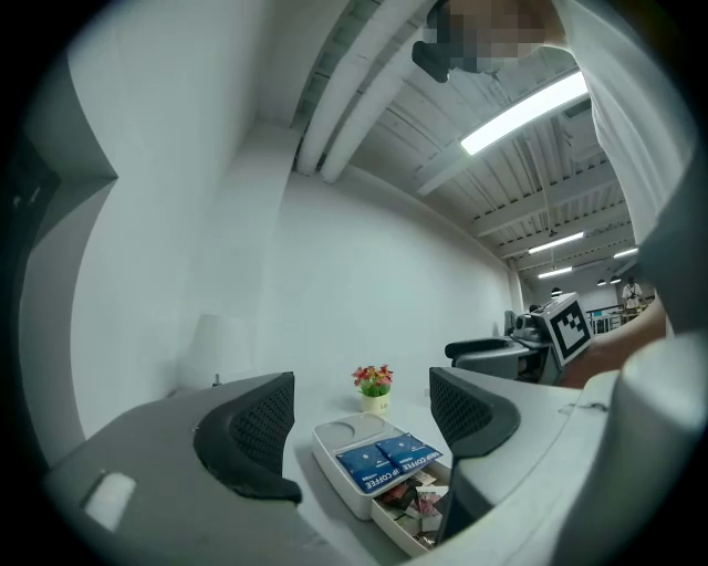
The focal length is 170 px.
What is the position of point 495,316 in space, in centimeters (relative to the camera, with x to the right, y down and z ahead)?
(267.5, 62.3, 265.1)

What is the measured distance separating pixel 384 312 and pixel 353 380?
23.59 inches

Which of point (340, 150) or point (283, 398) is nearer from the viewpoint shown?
point (283, 398)

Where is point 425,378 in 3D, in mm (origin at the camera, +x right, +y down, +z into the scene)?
(695, 952, 1484)

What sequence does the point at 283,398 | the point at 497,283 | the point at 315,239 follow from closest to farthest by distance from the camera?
the point at 283,398 → the point at 315,239 → the point at 497,283

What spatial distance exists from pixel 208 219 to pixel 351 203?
113.6 cm

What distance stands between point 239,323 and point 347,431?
1.496 ft

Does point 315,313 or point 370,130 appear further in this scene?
point 370,130

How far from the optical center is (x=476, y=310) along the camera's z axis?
2239 millimetres

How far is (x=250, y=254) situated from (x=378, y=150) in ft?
5.781

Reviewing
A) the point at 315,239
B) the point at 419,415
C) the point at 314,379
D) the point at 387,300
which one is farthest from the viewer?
the point at 387,300

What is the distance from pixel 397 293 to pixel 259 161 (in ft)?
4.955

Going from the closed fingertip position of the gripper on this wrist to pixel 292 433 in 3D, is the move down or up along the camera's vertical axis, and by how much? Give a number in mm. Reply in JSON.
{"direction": "down", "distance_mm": 423}

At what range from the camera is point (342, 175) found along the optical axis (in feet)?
4.861

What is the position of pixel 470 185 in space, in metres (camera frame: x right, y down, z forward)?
(1.639, -1.429, 1.909)

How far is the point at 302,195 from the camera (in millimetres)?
1233

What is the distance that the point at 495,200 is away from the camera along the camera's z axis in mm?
2083

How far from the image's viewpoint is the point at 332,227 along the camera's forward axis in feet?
4.286

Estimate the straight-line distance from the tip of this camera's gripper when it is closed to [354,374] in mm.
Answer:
602

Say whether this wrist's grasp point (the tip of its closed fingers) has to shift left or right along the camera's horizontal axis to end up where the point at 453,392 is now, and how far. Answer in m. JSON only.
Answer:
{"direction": "right", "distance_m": 0.038}

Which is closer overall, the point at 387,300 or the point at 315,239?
the point at 315,239

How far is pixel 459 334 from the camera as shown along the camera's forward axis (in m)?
1.898

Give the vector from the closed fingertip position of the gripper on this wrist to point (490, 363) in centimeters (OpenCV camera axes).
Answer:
(15.1, 4.0, 4.5)

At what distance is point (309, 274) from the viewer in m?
1.141

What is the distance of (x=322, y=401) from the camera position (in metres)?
0.658

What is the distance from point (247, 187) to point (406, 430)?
1.421 m

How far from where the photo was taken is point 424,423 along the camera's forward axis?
467mm
